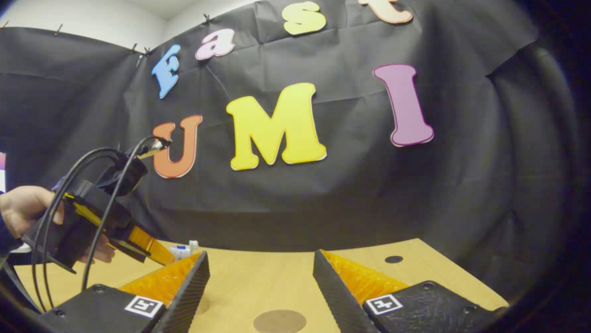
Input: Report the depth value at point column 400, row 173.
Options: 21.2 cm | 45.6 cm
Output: 45.6 cm
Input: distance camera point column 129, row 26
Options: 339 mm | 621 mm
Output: 621 mm
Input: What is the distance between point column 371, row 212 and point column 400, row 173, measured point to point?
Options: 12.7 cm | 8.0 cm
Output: 12.7 cm
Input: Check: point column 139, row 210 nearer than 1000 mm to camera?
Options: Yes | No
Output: Yes
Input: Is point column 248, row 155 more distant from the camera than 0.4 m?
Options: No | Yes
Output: Yes
